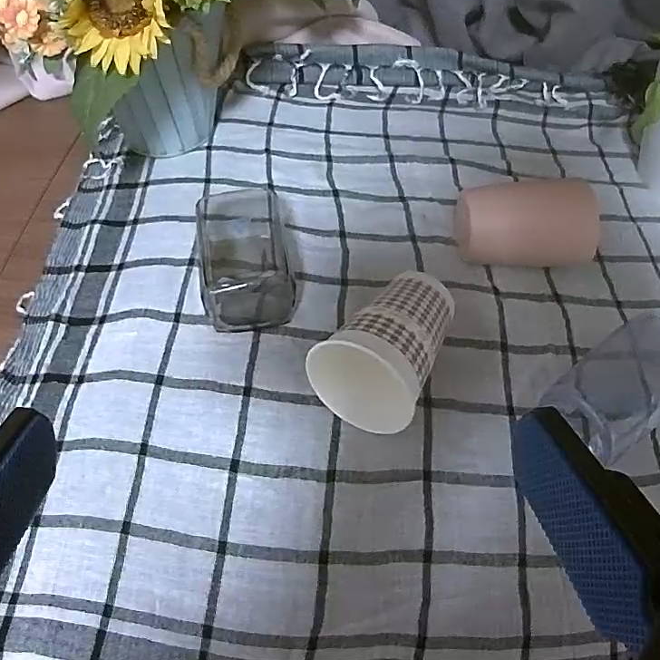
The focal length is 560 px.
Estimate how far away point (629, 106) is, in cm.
55.5
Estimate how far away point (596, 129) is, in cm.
56.5
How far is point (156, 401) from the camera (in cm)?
35.5
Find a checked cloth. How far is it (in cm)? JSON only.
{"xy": [227, 552], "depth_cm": 28.4}
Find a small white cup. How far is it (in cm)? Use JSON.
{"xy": [368, 373], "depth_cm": 30.8}
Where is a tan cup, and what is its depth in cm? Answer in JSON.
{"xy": [534, 221], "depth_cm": 39.0}
